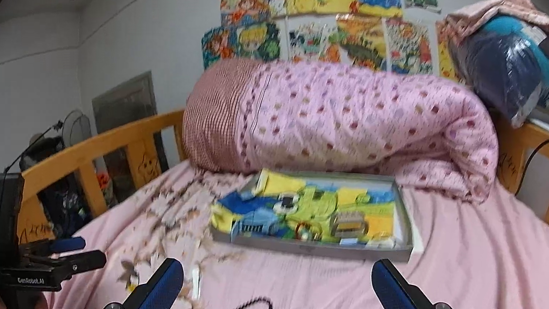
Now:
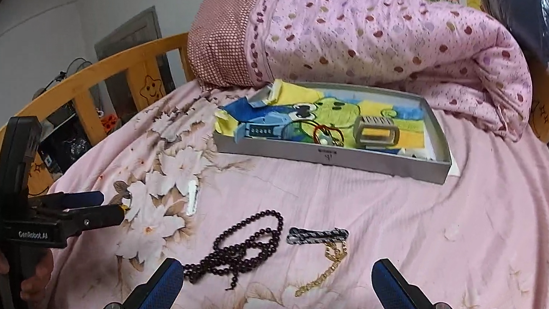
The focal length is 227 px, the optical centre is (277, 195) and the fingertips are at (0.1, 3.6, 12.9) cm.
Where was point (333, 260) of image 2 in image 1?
out of view
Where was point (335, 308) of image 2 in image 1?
out of view
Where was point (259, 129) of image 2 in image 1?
[250, 227]
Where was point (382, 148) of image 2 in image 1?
[353, 241]
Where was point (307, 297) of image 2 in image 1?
out of view
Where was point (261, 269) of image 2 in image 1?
out of view
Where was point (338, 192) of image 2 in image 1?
[316, 281]
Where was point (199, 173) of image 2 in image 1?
[199, 261]
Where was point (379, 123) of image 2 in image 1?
[352, 217]
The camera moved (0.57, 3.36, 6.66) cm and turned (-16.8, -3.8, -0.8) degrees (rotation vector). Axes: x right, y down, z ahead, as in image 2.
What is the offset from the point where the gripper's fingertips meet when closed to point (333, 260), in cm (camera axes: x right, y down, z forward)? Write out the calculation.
Same point in image 1: out of view, so can't triangulate
Depth ≈ 18.9 cm
Right of the camera ≈ 5.0 cm
Down from the camera ≈ 5.7 cm
From the fingertips = (right, down, depth) - fingertips = (5.0, 5.7, 18.9) - (0.1, 3.6, 12.9) = (4.9, 2.1, 6.0) cm
If I closed now, would that point be between the fingertips? no
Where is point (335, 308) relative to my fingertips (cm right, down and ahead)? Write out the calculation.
Same point in image 1: out of view, so can't triangulate
Depth ≈ 15.6 cm
Right of the camera ≈ 4.5 cm
Down from the camera ≈ 8.7 cm
From the fingertips = (right, down, depth) - fingertips = (4.5, 8.7, 15.6) - (0.1, 3.6, 12.9) = (4.4, 5.1, 2.7) cm
If I closed now, would that point be between the fingertips? no
